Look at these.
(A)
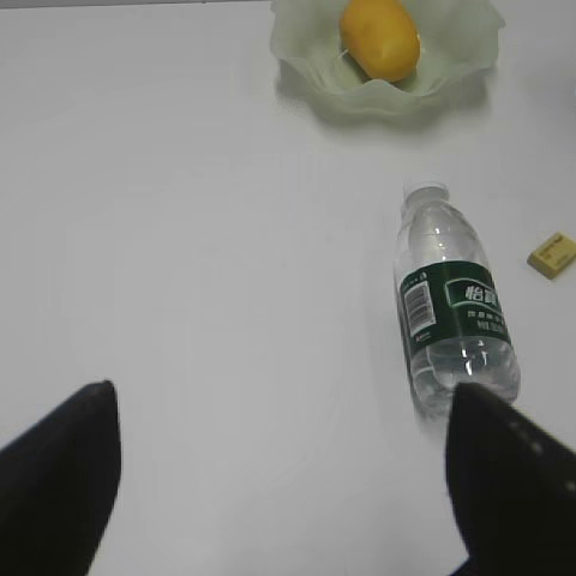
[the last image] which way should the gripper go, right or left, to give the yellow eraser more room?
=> left
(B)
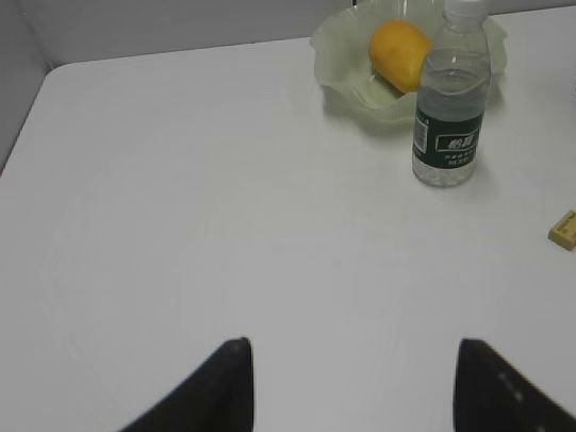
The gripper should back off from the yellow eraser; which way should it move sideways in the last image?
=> left
